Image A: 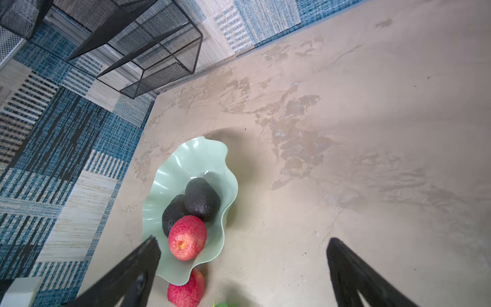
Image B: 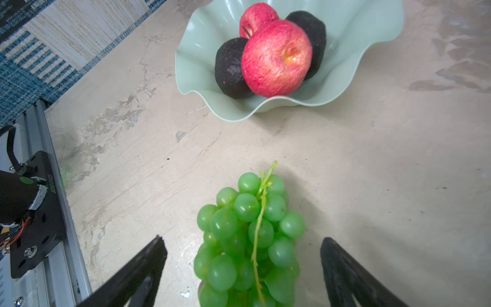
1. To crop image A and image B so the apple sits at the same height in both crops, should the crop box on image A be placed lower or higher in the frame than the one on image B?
lower
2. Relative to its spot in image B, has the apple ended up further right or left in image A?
left
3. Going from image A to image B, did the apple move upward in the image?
yes
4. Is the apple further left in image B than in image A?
no
